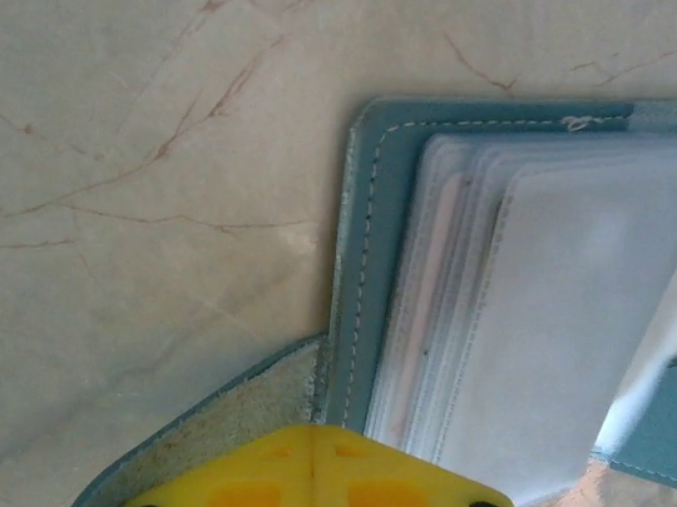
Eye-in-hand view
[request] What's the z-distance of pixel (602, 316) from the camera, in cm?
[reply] Looking through the camera, pixel (602, 316) is about 10.0 cm away.
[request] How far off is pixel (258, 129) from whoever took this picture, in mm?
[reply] Measured from the camera, pixel (258, 129) is 67 mm away.
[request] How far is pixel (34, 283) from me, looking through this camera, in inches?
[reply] The camera sees pixel (34, 283) at a depth of 2.4 in.
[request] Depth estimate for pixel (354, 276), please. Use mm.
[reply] From the viewpoint of this photo, pixel (354, 276) is 81 mm away.
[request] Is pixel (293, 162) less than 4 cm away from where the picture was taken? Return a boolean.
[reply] false
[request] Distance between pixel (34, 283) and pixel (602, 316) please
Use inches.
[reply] distance from pixel (34, 283) to pixel (602, 316) is roughly 3.9 in
